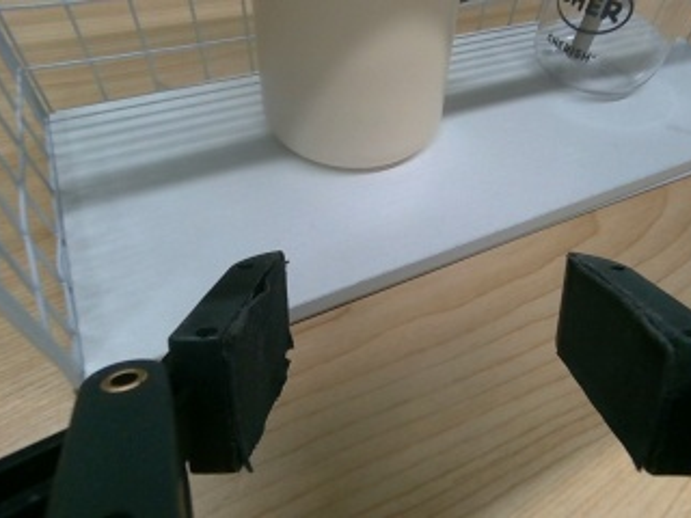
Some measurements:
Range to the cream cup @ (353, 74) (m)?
0.177 m.
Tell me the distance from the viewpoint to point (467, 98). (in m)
0.253 m.
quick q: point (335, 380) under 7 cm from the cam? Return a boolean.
False
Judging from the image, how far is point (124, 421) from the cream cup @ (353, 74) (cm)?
15.1 cm.
